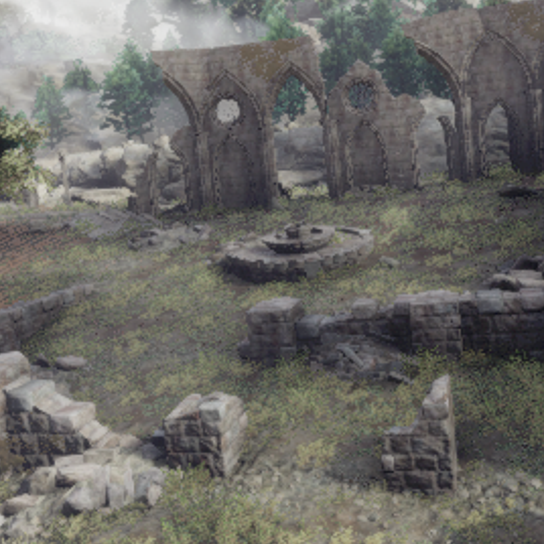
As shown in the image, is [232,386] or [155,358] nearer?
[232,386]

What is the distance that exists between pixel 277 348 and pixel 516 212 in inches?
595

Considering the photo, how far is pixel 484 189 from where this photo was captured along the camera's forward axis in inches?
1290

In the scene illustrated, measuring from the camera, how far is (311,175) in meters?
51.7

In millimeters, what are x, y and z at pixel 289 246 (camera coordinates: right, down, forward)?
(793, -1149, 26169)

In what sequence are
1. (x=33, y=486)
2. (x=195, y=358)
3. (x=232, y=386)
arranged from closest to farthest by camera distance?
1. (x=33, y=486)
2. (x=232, y=386)
3. (x=195, y=358)

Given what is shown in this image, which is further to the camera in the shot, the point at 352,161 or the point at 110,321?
the point at 352,161

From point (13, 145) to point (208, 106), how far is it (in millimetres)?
10788

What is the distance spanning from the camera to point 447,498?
12.7 metres

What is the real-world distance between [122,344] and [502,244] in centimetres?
1428

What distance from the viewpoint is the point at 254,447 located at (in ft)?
50.0

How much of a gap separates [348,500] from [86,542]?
15.3 feet

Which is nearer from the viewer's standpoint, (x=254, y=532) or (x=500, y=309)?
(x=254, y=532)

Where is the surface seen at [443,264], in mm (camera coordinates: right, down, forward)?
(6461, -350, 23845)

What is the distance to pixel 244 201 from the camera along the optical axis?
130 feet

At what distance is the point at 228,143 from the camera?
129ft

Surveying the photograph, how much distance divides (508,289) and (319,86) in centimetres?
2179

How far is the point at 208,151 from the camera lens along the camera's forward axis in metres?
39.3

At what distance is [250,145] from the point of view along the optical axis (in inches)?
1533

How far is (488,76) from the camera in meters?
35.0

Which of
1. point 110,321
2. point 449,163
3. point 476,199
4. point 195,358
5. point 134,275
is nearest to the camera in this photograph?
point 195,358

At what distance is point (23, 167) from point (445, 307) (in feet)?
63.2

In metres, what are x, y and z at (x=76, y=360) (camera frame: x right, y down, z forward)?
(-5.79, 2.49, 21.06)
